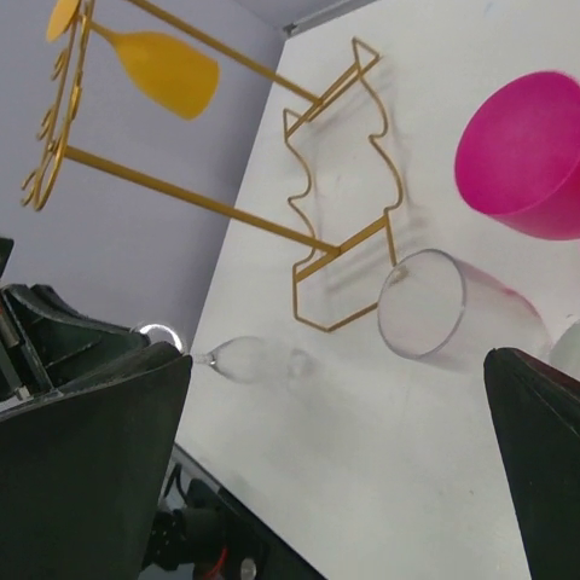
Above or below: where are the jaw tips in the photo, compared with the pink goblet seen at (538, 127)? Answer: below
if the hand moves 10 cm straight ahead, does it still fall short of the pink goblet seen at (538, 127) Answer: yes
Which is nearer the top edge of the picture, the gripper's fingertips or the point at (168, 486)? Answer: the gripper's fingertips
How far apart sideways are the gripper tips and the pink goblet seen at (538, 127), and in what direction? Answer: right: 12.0 cm
